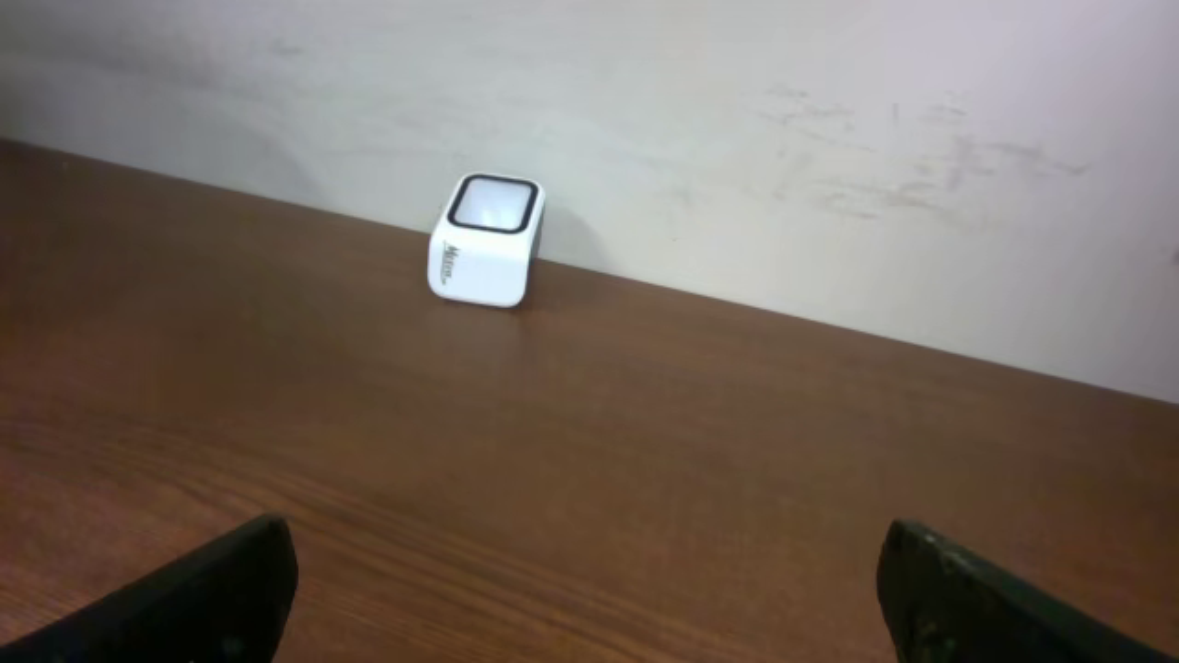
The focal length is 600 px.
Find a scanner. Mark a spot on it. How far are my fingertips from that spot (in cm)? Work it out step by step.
Where the fingertips would meet: at (582, 548), depth ≈ 9.5 cm
Scanner: at (489, 242), depth ≈ 53.1 cm
Ahead = object depth - fingertip depth = 53.1 - 9.5 = 43.6 cm
Right of the fingertips ≈ -8.4 cm
Down from the fingertips ≈ -11.2 cm
Total distance = √(ahead² + right² + down²) = √(43.6² + (-8.4)² + (-11.2)²) = 45.8 cm
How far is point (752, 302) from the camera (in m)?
0.624
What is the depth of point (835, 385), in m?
0.503
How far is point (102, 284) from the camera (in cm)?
50.3
